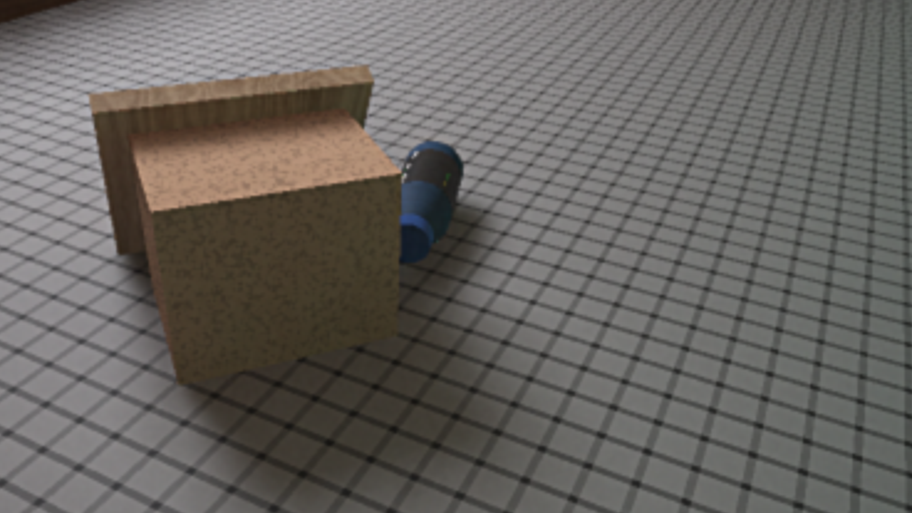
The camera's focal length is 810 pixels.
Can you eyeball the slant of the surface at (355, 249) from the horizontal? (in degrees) 90
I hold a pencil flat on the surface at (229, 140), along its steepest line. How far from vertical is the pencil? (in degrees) 90
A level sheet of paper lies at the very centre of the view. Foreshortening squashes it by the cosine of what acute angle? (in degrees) 58
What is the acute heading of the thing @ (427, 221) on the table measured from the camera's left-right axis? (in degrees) 83
